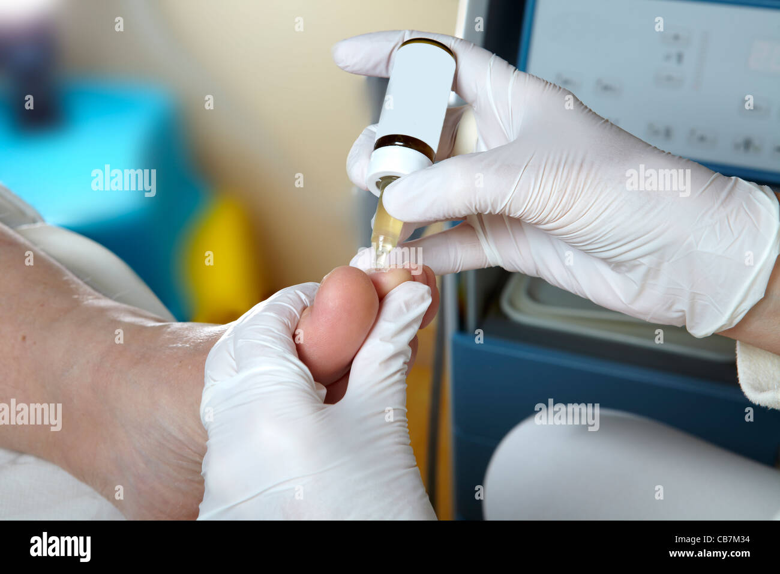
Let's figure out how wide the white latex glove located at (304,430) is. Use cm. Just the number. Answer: 9.8
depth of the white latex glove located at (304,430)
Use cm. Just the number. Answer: 32.2
